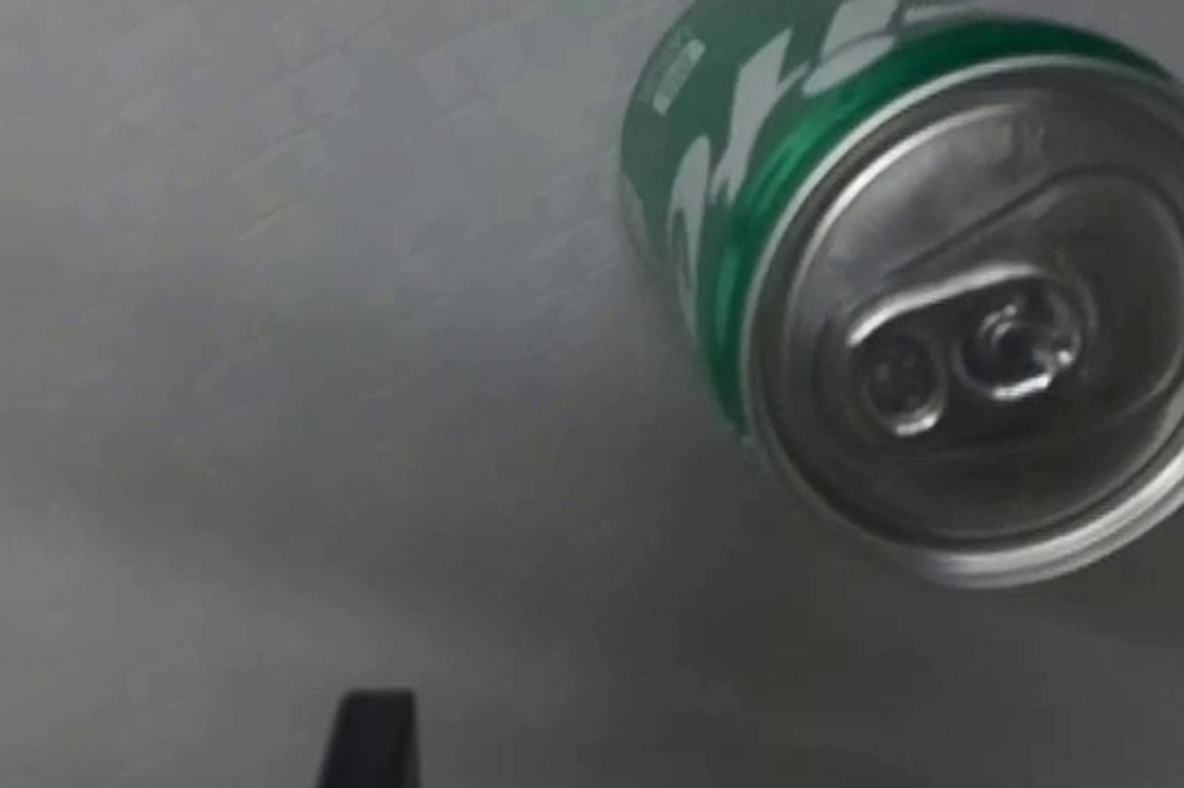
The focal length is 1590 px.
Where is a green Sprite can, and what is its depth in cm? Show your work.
Position in the image: (952, 224)
Endpoints: (750, 440), (1138, 53)
Size in the image = √((1138 − 750)² + (440 − 53)²) = 548 px
Real size ≈ 5.0 cm
Distance from the camera = focal length × real size ÷ size in the image = 1590 × 5.0 ÷ 548 = 14.5 cm
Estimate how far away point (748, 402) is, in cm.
15.8
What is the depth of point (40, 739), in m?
0.288
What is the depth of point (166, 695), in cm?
28.6
